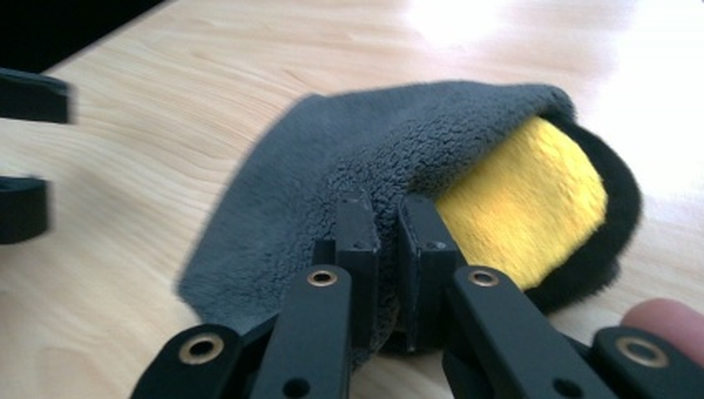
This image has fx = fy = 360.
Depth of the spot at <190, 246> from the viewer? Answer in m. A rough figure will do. 0.19 m
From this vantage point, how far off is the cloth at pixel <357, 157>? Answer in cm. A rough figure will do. 12 cm
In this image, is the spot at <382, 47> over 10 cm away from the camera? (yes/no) yes
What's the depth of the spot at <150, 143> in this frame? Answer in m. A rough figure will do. 0.26 m
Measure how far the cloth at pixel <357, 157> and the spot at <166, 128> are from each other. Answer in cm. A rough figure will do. 21 cm
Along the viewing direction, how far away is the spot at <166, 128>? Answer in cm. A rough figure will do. 27 cm
